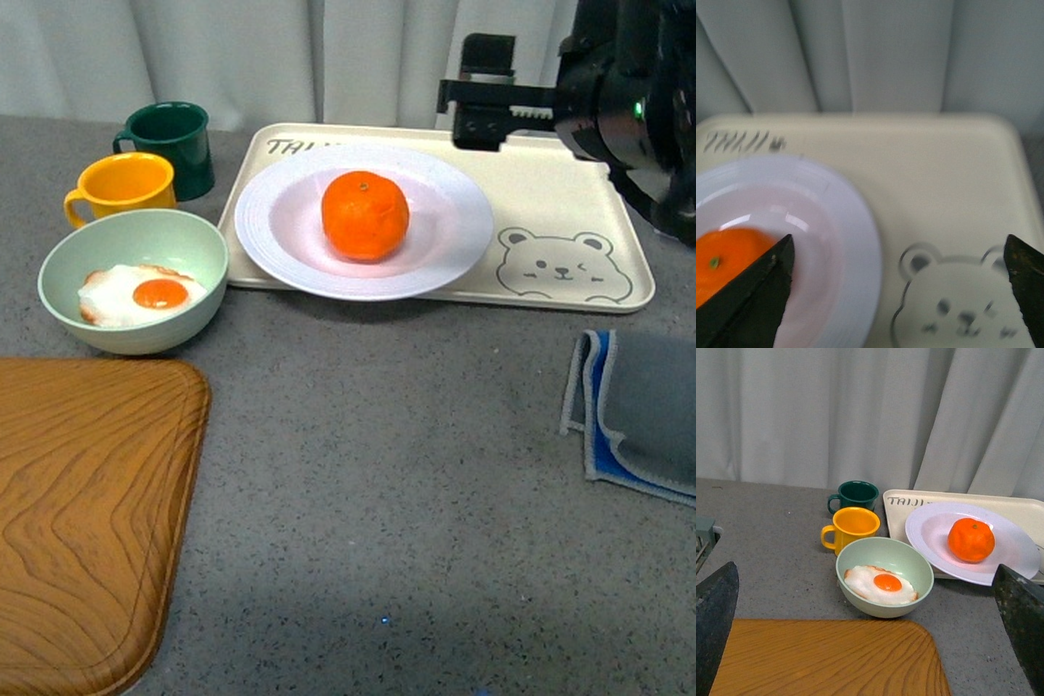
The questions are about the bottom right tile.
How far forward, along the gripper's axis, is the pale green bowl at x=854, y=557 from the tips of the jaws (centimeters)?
The pale green bowl at x=854, y=557 is 28.9 centimeters ahead.
